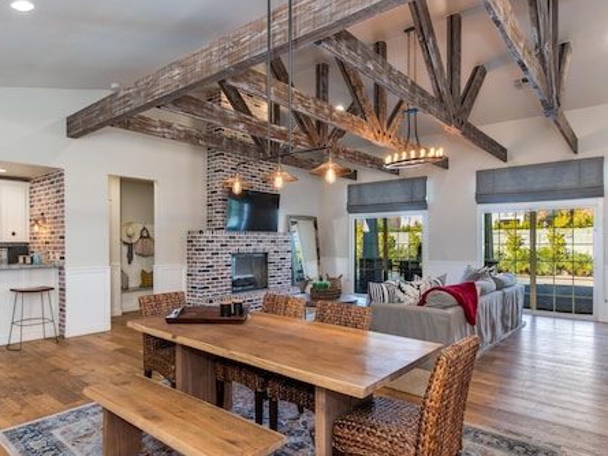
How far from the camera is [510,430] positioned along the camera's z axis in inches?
117

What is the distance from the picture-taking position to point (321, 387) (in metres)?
1.94

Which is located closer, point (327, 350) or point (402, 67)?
point (327, 350)

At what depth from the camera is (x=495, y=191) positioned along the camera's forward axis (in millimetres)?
7919

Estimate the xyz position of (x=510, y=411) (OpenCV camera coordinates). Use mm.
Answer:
(1604, 1450, 3324)

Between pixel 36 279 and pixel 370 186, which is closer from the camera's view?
pixel 36 279

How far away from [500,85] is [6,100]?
6969mm

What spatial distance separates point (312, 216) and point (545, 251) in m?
4.62

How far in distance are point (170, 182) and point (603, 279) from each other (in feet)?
23.7

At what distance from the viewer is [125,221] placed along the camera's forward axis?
752 centimetres

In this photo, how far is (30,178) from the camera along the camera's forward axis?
5.86 m

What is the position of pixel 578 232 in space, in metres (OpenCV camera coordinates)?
(4.56, 0.10, 7.33)

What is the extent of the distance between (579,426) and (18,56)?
582 centimetres

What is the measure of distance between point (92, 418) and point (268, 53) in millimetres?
3061

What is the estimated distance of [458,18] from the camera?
500 centimetres

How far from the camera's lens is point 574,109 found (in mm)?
7268

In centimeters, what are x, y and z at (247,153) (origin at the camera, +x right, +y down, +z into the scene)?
(-98, -126, 696)

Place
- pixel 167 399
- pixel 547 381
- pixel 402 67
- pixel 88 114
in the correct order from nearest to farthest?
pixel 167 399, pixel 547 381, pixel 88 114, pixel 402 67

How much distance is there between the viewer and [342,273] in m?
9.79

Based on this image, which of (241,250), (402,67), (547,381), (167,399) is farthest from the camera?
(241,250)

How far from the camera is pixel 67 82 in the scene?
16.3ft

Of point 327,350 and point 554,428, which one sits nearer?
point 327,350

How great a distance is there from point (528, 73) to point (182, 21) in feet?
10.7
